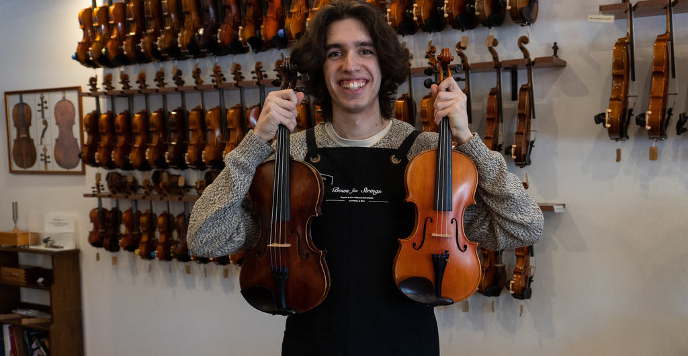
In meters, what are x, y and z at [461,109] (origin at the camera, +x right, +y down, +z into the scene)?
(0.33, -0.19, 1.58)

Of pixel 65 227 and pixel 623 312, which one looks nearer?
pixel 623 312

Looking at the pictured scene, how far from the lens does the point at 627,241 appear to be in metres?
3.10

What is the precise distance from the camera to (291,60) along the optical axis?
1.81 m

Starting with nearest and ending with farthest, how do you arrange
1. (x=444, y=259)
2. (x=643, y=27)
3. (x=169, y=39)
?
(x=444, y=259) → (x=643, y=27) → (x=169, y=39)

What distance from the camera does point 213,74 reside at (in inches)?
159

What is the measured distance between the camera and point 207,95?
423 cm

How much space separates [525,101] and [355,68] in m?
1.67

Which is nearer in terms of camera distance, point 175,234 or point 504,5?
point 504,5

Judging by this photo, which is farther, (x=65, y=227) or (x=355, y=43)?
(x=65, y=227)

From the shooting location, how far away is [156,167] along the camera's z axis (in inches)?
166

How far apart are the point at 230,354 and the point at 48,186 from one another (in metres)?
2.30

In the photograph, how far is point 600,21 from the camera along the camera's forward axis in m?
2.97

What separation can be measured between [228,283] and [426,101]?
2118 millimetres

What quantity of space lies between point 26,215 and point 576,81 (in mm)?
4771

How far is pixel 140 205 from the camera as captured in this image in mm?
4562

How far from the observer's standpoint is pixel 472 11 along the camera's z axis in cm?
310

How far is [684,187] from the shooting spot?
294cm

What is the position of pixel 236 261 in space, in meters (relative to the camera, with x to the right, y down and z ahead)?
(-0.74, 0.58, 3.88)

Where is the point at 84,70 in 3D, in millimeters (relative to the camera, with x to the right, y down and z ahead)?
(-2206, -919, 4793)

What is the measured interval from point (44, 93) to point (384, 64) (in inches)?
167

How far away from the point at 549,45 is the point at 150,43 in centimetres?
275

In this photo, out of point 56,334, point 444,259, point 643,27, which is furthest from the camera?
point 56,334
